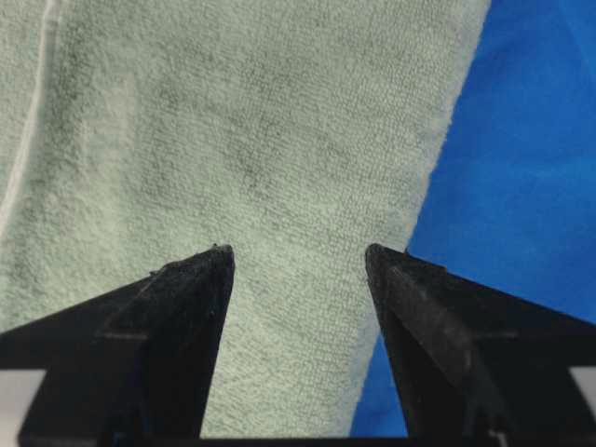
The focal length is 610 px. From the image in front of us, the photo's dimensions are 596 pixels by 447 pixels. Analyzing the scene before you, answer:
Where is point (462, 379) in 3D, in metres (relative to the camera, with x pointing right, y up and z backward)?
(0.027, -0.024, -0.097)

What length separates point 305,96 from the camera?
0.829 ft

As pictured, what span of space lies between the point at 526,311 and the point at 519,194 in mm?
202

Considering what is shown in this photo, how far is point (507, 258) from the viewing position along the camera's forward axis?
292mm

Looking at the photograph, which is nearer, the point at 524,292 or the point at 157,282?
the point at 157,282

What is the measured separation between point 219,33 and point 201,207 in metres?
0.073

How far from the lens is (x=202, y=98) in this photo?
0.832 ft

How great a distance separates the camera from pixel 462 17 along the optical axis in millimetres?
248

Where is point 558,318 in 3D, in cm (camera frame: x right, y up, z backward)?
(4.2, -1.4, -9.7)

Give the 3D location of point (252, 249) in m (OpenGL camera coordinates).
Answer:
(-0.018, -0.007, -0.258)

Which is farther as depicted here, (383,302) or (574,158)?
(574,158)

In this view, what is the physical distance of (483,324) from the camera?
0.095m

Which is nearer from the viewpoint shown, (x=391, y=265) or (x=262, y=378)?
(x=391, y=265)

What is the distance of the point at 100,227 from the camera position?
0.849 ft

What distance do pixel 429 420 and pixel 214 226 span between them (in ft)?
0.518

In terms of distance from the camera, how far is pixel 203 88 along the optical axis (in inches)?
9.97

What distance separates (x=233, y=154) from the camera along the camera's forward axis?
0.254 metres

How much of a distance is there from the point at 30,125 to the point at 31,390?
205 millimetres

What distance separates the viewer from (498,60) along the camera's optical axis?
282 mm

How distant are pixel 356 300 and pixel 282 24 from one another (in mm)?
119

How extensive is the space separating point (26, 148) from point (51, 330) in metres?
0.190
